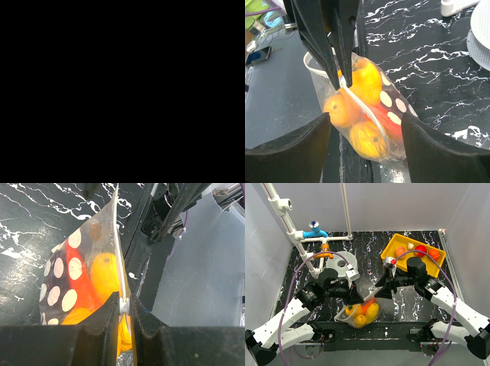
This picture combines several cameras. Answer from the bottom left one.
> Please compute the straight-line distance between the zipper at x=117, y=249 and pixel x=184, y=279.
40.4 cm
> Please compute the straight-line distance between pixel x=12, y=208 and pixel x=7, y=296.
17.0 cm
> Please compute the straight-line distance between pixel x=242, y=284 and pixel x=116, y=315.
71.3 cm
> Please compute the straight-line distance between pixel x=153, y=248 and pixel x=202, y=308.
24.8 cm
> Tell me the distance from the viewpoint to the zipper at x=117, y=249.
14.3 cm
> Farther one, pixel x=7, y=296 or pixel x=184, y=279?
pixel x=184, y=279
